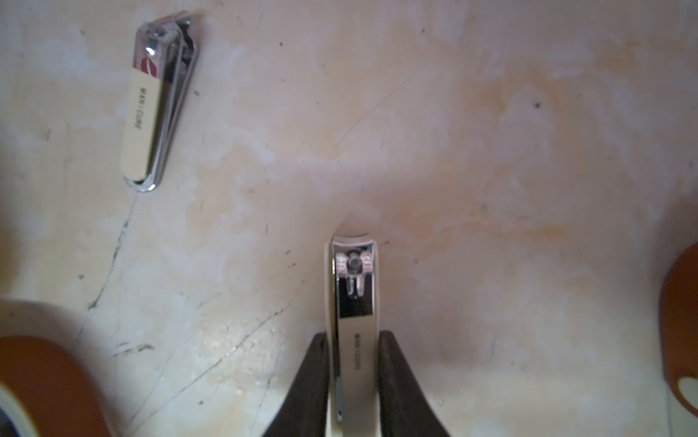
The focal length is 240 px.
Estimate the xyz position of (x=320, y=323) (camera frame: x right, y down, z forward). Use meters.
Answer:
(-0.012, 0.042, 0.103)

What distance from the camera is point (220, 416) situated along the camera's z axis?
0.102m

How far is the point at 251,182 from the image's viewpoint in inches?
3.94

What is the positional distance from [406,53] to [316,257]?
0.087m

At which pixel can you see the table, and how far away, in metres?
(490, 151), 0.105 metres

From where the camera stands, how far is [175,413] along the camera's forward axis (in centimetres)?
10.1

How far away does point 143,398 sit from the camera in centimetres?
10.0

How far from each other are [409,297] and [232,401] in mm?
84

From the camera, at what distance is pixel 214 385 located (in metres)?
0.102

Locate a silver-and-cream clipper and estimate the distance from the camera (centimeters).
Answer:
(353, 295), 9.4 centimeters

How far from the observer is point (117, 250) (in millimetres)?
98

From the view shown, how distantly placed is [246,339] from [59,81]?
12.0 cm

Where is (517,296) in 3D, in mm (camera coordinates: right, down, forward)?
(74, 33, 107)

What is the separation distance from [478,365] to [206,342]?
11.6 centimetres

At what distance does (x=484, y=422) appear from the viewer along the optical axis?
10.8cm

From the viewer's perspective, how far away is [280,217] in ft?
0.331
